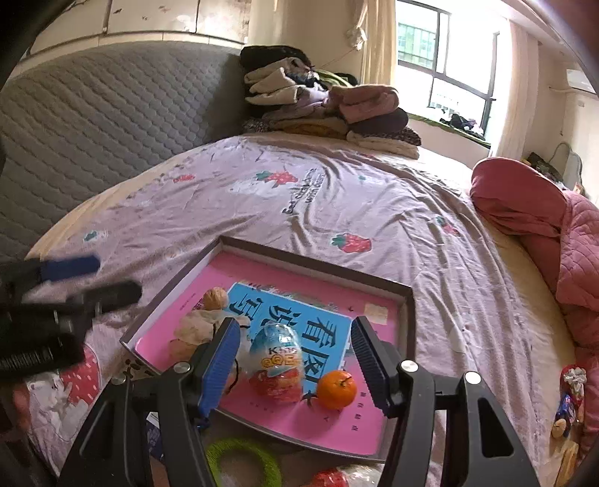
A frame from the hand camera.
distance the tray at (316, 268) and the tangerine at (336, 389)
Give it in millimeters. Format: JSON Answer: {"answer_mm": 177}
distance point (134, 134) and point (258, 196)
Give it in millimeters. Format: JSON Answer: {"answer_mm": 599}
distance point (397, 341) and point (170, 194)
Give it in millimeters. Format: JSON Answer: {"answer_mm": 566}
